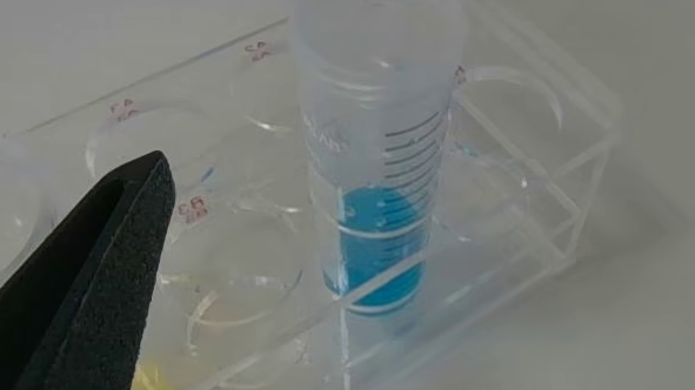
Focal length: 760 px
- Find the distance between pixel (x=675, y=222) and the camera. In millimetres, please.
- ~259 millimetres
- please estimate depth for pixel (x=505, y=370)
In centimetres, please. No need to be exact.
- ~23 centimetres
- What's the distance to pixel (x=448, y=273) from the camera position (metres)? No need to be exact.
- ~0.25 metres
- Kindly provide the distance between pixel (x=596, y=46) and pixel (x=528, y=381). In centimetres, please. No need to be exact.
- ~16 centimetres
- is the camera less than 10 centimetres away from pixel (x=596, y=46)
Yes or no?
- no
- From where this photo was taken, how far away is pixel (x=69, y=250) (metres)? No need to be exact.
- ~0.10 metres
